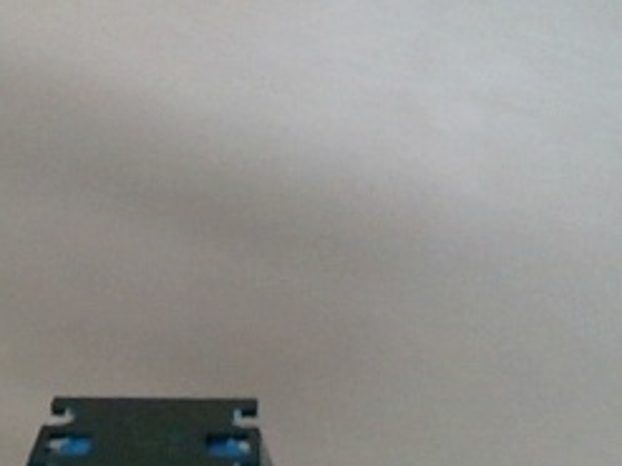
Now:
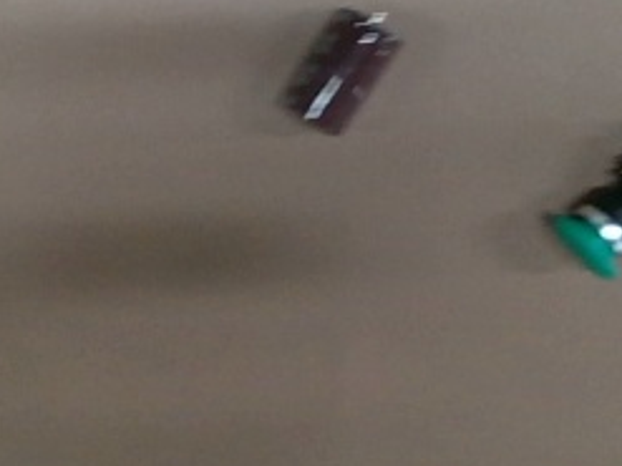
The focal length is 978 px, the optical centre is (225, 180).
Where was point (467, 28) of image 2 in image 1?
out of view
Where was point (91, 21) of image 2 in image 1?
[616, 189]
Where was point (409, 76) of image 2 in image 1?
out of view
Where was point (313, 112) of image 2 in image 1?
out of view
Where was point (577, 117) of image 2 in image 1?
out of view
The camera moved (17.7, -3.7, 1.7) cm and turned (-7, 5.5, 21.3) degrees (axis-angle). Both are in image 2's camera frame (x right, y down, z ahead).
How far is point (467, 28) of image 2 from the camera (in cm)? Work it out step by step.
Same point in image 1: out of view, so can't triangulate
Depth: about 44.4 cm
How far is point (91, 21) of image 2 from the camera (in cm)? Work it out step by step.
Same point in image 1: (616, 189)
Lens distortion: small
With the camera's turn undone = (616, 189) rotated by (7, -5.5, -21.3) degrees = (473, -50)
Parallax in x = 473 - 91 = 382 px
Pixels from centre = 473 - 225 = 248 px
Depth = (focal length * move right - pixels from centre * move ahead) / parallax = (978 * 17.7 - 248 * 1.7) / 382 = (17310.6 - 421.6) / 382 = 16889 / 382 = 44.2 cm
